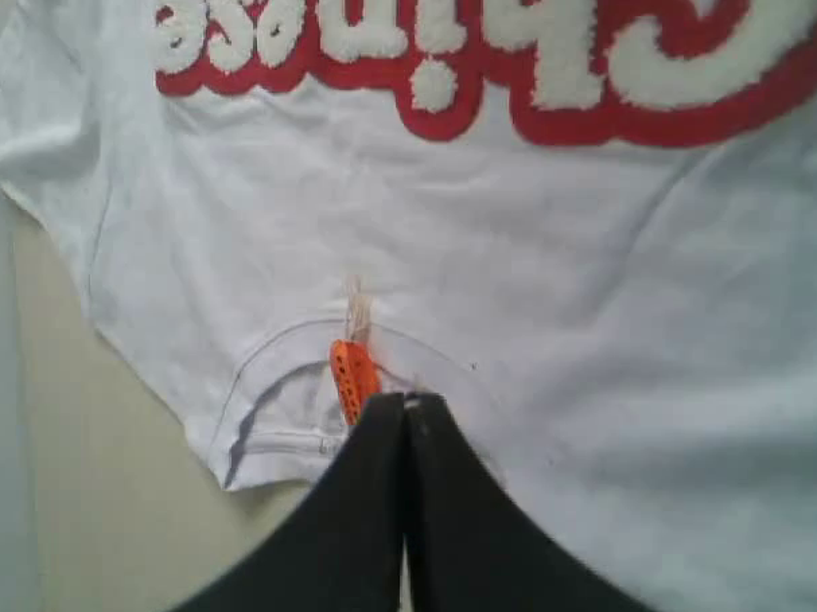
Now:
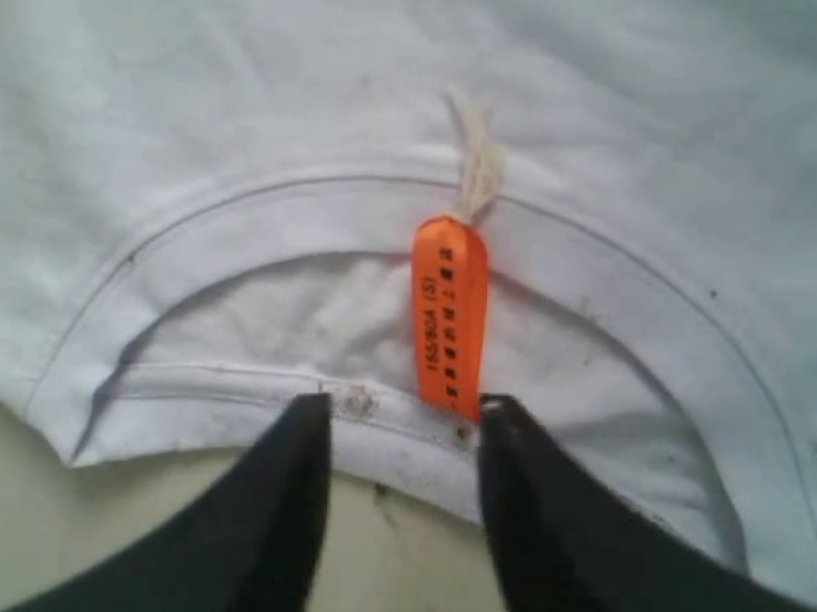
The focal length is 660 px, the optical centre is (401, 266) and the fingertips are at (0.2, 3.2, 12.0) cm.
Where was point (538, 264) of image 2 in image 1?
[394, 358]
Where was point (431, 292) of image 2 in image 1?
[340, 381]
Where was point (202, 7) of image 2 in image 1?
[249, 245]
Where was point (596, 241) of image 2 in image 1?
[415, 342]
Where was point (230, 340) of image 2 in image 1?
[283, 417]
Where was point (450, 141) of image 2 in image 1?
[344, 297]
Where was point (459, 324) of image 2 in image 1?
[355, 397]
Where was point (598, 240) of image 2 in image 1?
[415, 341]
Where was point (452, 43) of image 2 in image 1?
[339, 248]
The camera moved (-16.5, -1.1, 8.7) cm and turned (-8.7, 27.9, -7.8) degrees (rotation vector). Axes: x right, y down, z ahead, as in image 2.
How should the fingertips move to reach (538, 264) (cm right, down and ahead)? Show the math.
Match in image 1: (394, 358)
Lens distortion: small
With the camera's turn undone = (394, 358) rotated by (8.7, -27.9, 7.8) degrees = (37, 235)
Parallax in x = 37 - 538 = -501 px
Pixels from centre = 37 - 401 = -364 px
Depth = (focal length · move right - pixels from centre · move ahead) / parallax = (660 · (-16.5) - (-364) · 8.7) / (-501) = (-10890 - (-3166.8)) / (-501) = -7723.2 / (-501) = 15.4 cm
Right of the camera = (x - centre x) · depth / focal length = (538 - 401) · 15.4 / 660 = 3.2 cm
Down from the camera = (y - centre y) · depth / focal length = (264 - 266) · 15.4 / 660 = 0.0 cm
From the fingertips = (right, down, depth) - fingertips = (3.2, 0.0, 15.4) - (0.2, 3.2, 12.0) = (3.0, -3.2, 3.4) cm
Would closing now pinch that exact spot? no
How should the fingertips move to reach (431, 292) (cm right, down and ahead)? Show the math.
Match in image 1: (340, 381)
Lens distortion: small
With the camera's turn undone = (340, 381) rotated by (8.7, -27.9, 7.8) degrees = (-38, 254)
Parallax in x = -38 - 431 = -469 px
Pixels from centre = -38 - 401 = -439 px
Depth = (focal length · move right - pixels from centre · move ahead) / parallax = (660 · (-16.5) - (-439) · 8.7) / (-469) = (-10890 - (-3819.3)) / (-469) = -7070.7 / (-469) = 15.1 cm
Right of the camera = (x - centre x) · depth / focal length = (431 - 401) · 15.1 / 660 = 0.7 cm
Down from the camera = (y - centre y) · depth / focal length = (292 - 266) · 15.1 / 660 = 0.6 cm
From the fingertips = (right, down, depth) - fingertips = (0.7, 0.6, 15.1) - (0.2, 3.2, 12.0) = (0.5, -2.6, 3.1) cm
Would closing now pinch that exact spot? no
